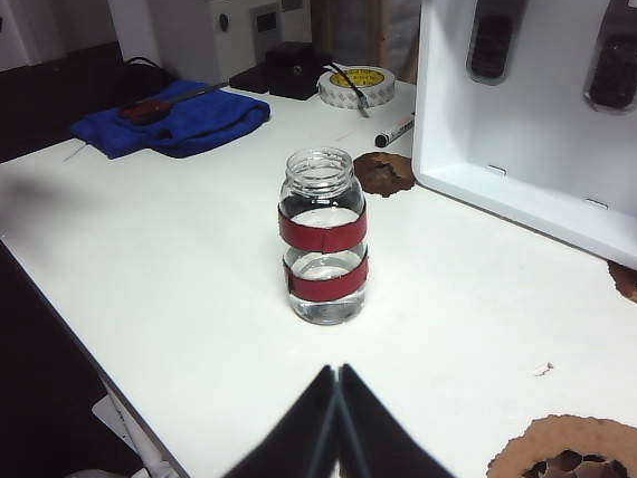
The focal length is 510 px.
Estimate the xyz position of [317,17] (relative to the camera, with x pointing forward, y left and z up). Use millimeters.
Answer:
(2583, 2, 1117)

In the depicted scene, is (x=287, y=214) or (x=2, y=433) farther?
(x=2, y=433)

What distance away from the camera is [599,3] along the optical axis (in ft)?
1.278

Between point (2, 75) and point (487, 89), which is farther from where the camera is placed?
point (2, 75)

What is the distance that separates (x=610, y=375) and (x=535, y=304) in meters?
0.077

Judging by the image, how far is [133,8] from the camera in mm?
2163

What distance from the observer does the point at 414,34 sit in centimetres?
264.1

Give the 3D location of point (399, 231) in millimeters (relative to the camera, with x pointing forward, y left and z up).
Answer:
(493, -79, 7)

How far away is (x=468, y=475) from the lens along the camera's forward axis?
294 mm

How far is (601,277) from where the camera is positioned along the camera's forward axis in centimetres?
42.5

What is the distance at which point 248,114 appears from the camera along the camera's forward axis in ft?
2.301

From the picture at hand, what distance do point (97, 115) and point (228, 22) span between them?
135.7 centimetres

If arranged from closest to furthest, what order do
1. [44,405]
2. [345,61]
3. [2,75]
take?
[44,405] → [345,61] → [2,75]

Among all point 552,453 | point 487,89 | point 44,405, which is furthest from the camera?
point 44,405

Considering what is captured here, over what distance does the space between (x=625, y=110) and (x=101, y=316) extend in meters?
0.440

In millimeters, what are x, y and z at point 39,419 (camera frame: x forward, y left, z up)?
(1220, 662, -429)

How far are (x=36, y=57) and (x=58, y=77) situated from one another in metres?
0.342

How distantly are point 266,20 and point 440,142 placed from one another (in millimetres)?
1765

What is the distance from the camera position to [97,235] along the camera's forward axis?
524mm

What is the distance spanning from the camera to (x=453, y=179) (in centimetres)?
53.0

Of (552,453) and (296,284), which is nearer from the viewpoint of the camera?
(552,453)

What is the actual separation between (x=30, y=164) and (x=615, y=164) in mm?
670

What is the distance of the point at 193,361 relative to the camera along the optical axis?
14.87 inches
